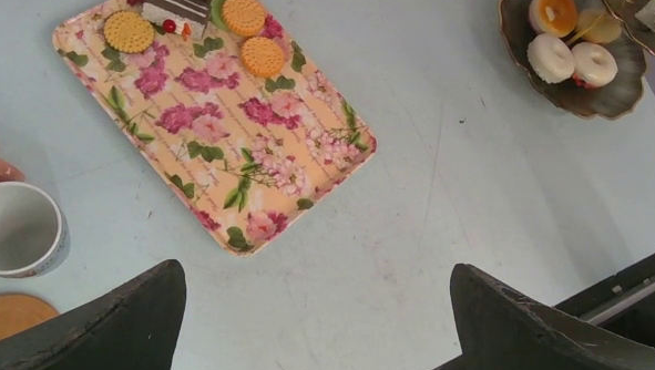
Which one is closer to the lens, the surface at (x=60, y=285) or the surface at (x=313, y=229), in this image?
surface at (x=60, y=285)
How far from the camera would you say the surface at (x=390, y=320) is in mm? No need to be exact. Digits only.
495
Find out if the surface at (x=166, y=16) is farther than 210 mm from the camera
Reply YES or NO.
YES
